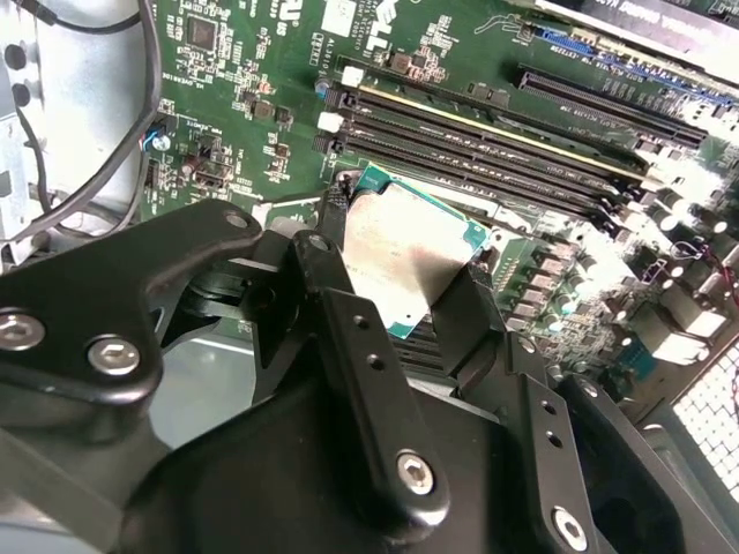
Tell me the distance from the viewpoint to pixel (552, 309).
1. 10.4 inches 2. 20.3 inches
1
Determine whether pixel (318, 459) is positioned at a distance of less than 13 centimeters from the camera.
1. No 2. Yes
2
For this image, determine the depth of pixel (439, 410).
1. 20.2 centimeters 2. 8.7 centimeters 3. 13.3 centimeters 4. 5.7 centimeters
2
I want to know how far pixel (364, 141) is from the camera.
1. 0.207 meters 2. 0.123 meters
1
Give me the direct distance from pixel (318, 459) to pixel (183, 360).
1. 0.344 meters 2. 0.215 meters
2
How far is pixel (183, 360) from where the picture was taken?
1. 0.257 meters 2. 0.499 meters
1
